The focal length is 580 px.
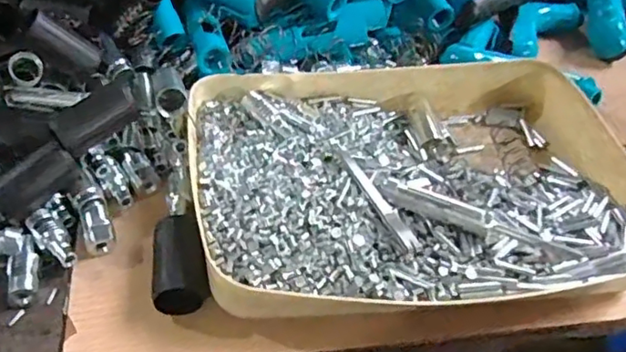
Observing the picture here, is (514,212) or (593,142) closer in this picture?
(514,212)

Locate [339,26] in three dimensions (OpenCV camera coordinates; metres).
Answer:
(0.024, -0.138, 0.537)

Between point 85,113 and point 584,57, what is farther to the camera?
point 584,57

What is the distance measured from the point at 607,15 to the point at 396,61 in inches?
10.01

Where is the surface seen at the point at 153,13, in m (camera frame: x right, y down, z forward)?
(-0.143, -0.146, 0.507)

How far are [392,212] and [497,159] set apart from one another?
5.51 inches

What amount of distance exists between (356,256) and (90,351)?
0.180 metres

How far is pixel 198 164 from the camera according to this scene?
43.4 centimetres

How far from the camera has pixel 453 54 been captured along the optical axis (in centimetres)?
57.1

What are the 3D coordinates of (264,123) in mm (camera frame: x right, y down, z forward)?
(-41, -44, 482)

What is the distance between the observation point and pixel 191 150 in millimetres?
431

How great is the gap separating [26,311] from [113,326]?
61 millimetres

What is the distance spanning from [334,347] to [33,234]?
0.741 ft

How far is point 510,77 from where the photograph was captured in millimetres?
548

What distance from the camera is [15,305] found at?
1.232ft

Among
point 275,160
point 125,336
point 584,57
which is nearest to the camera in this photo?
point 125,336

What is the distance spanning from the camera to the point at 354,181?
0.437 metres

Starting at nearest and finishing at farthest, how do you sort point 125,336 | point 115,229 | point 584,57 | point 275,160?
point 125,336
point 115,229
point 275,160
point 584,57

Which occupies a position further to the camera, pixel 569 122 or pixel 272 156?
pixel 569 122

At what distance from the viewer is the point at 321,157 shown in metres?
0.475

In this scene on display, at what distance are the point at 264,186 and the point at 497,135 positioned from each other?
0.738 feet

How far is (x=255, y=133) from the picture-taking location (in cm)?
47.7

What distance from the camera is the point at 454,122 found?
54.2 cm
